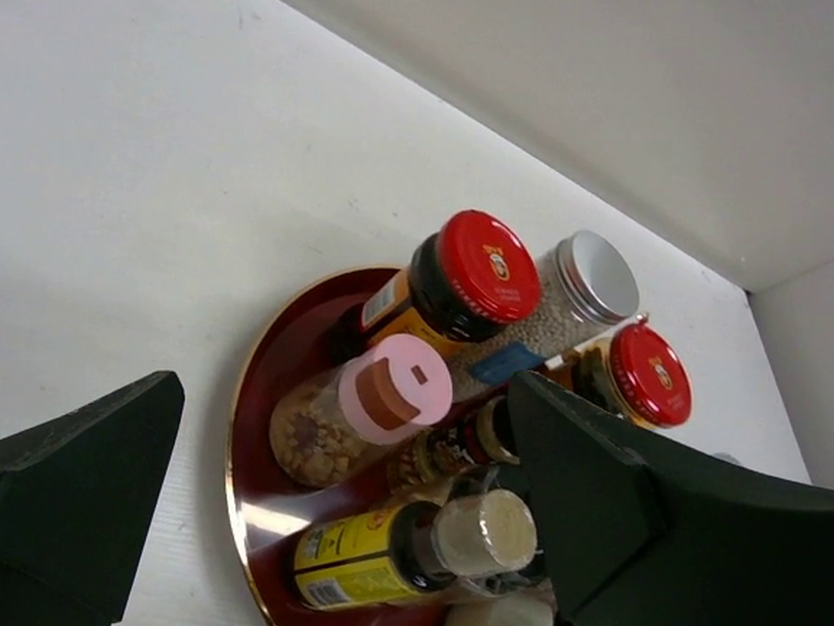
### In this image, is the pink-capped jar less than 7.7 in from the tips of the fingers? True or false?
True.

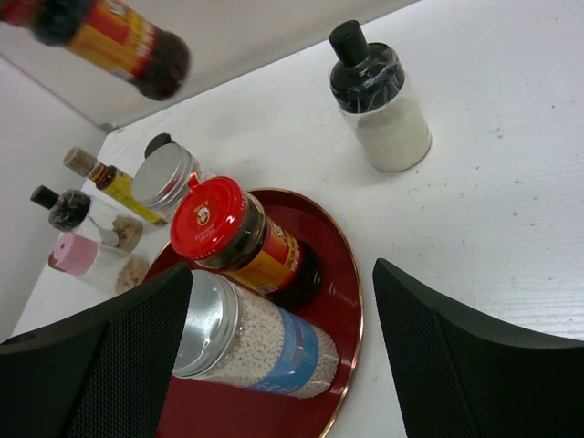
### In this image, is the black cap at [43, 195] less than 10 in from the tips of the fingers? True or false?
False.

